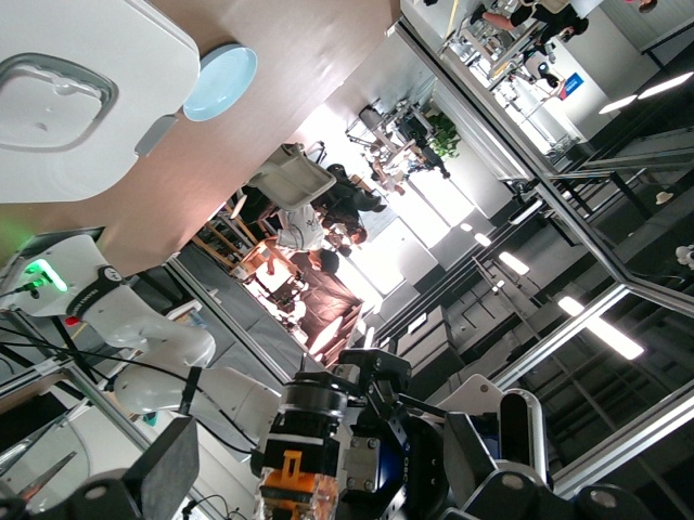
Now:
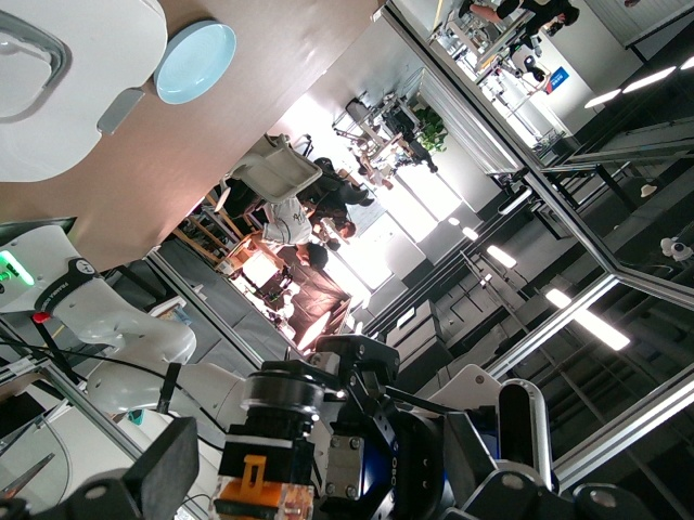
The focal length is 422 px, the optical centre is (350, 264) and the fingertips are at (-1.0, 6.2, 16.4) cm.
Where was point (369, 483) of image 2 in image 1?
[384, 479]
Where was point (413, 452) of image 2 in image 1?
[423, 452]
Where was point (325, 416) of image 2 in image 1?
[347, 419]
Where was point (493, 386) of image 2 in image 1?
[496, 394]
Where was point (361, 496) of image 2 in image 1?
[377, 489]
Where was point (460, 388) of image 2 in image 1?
[466, 396]
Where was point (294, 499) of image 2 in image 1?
[324, 488]
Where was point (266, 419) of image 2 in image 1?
[300, 421]
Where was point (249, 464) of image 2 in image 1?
[288, 457]
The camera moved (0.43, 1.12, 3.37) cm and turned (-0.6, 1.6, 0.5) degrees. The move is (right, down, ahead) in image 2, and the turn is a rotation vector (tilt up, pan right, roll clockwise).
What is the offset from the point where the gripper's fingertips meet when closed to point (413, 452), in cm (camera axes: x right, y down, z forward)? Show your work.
In image 1: (423, 452)
Lens distortion: small
Without the rotation = (423, 452) rotated by (0.6, -1.6, -0.5) degrees = (412, 445)
Shift in y = 445 - 452 = -7 px, too small to triangulate
Depth: about 23.1 cm
Right of the camera = (x - centre x) * depth / focal length = (413 - 350) * 23.1 / 422 = 3.4 cm
Down from the camera = (y - centre y) * depth / focal length = (452 - 264) * 23.1 / 422 = 10.3 cm
From the fingertips = (right, down, depth) - fingertips = (3.4, 10.3, 23.1) - (-1.0, 6.2, 16.4) = (4.4, 4.1, 6.7) cm
If I closed now, would that point be between the fingertips? no
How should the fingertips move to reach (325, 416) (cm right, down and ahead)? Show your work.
In image 1: (347, 419)
Lens distortion: small, but the shift is too small to rely on once the turn is undone
Depth: about 22.7 cm
Right of the camera = (x - centre x) * depth / focal length = (325 - 350) * 22.7 / 422 = -1.3 cm
Down from the camera = (y - centre y) * depth / focal length = (416 - 264) * 22.7 / 422 = 8.2 cm
From the fingertips = (right, down, depth) - fingertips = (-1.3, 8.2, 22.7) - (-1.0, 6.2, 16.4) = (-0.3, 2.0, 6.3) cm
If I closed now, would that point be between the fingertips? no
